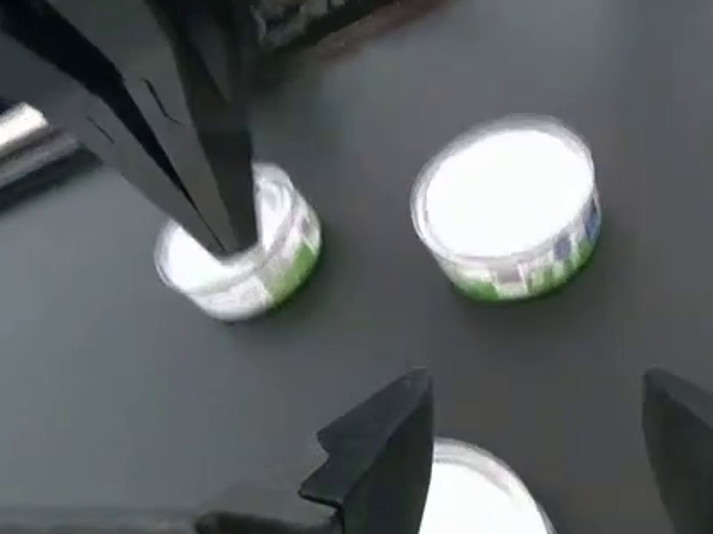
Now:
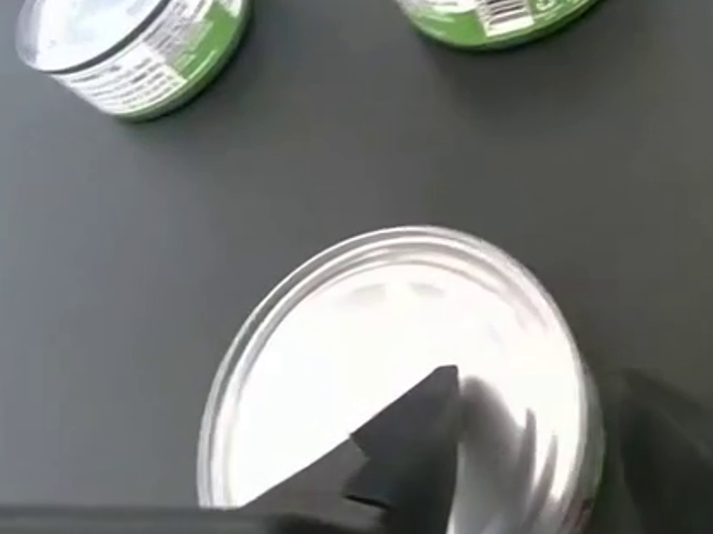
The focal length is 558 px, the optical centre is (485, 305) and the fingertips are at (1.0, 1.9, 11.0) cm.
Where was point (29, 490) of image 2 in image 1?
out of view
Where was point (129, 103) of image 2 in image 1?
[233, 311]
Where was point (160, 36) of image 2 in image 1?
[264, 271]
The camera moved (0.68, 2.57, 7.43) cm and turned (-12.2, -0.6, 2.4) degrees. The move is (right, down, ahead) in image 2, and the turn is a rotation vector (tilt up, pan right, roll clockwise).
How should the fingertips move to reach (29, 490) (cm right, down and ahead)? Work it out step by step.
In image 1: out of view, so can't triangulate
Depth ≈ 18.0 cm
Right of the camera ≈ -14.9 cm
Down from the camera ≈ 6.1 cm
From the fingertips = (right, down, depth) - fingertips = (-14.9, 6.1, 18.0) - (1.0, 1.9, 11.0) = (-15.9, 4.2, 7.0) cm
Between the fingers? no
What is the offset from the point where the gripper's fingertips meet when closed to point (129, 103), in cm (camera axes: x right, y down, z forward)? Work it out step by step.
In image 1: (233, 311)
Lens distortion: small
With the camera's turn undone = (233, 311) rotated by (12.2, 0.6, -2.4) degrees = (233, 202)
Shift in x = 233 - 129 = 104 px
Pixels from centre = 233 - 485 = -252 px
Depth = (focal length * move right - pixels from centre * move ahead) / shift = (558 * 0.68 - (-252) * 7.43) / 104 = (379.44 - (-1872.36)) / 104 = 2251.8 / 104 = 21.7 cm
Right of the camera ≈ -14.1 cm
Down from the camera ≈ -7.9 cm
From the fingertips = (right, down, depth) - fingertips = (-14.1, -7.9, 21.7) - (1.0, 1.9, 11.0) = (-15.1, -9.8, 10.7) cm
Between the fingers? no
